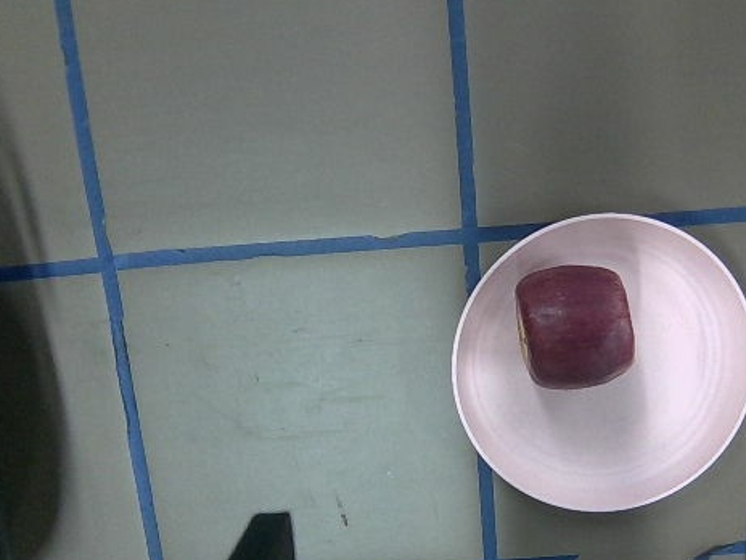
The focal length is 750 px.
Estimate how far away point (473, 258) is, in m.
0.493
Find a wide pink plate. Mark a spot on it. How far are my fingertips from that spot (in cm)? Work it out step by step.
Where the fingertips would meet: at (518, 529), depth ≈ 15.9 cm
Wide pink plate: at (618, 444), depth ≈ 51.7 cm
Forward = object depth − fingertip depth = 51.7 − 15.9 = 35.8 cm
Right of the fingertips ≈ 9.4 cm
Down from the fingertips ≈ 2.9 cm
Total distance = √(forward² + right² + down²) = √(35.8² + 9.4² + 2.9²) = 37.1 cm
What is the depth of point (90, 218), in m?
0.484
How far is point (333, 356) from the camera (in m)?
0.506
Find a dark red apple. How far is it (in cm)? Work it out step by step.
Pixel: (571, 308)
Edge pixels: (566, 266), (584, 387)
Span in the image = √((584 − 566)² + (387 − 266)²) = 122 px
True span ≈ 7.2 cm
Depth = focal length × true span ÷ span in the image = 750 × 7.2 ÷ 122 = 44.3 cm
